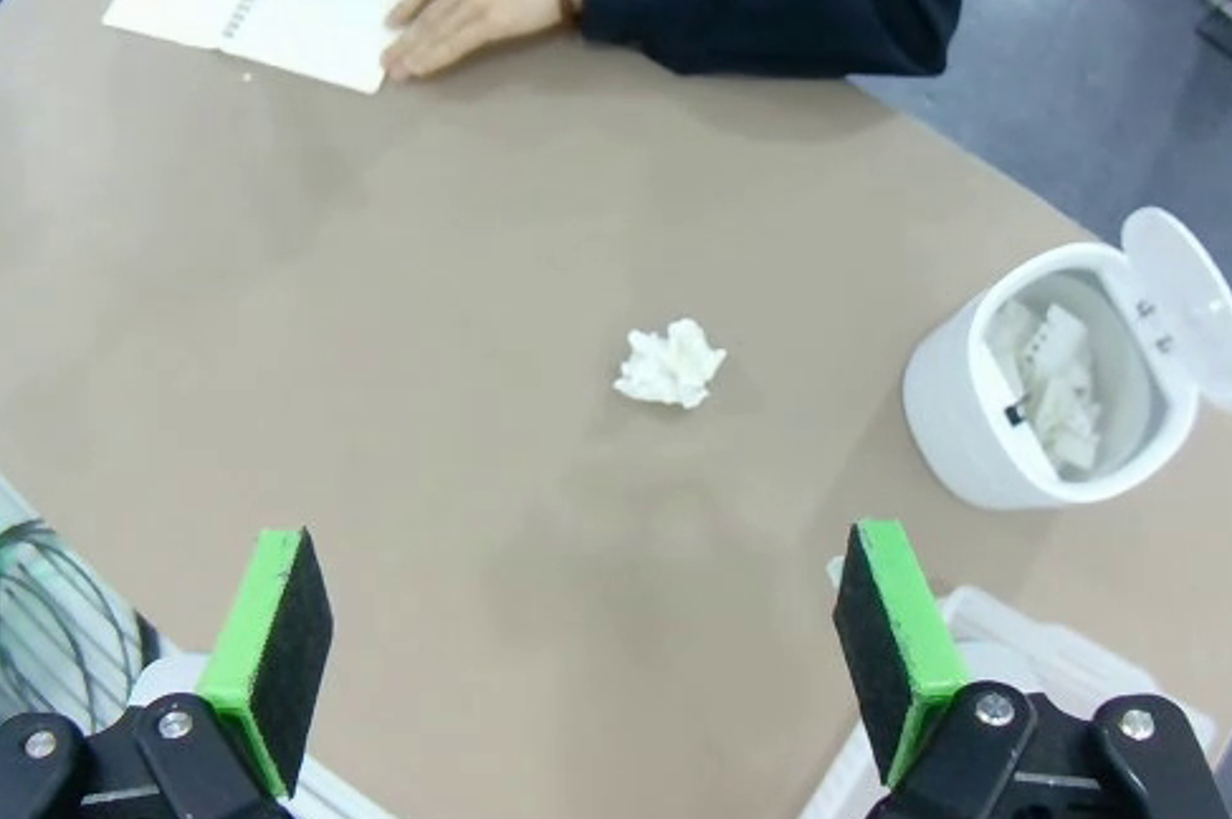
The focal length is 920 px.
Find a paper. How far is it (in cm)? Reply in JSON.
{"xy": [674, 365], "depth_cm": 58.8}
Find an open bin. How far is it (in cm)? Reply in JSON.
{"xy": [1043, 370], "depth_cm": 53.0}
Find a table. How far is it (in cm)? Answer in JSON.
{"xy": [236, 261], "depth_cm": 60.5}
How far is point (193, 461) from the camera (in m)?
0.575
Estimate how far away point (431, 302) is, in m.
0.600
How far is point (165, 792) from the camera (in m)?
0.078
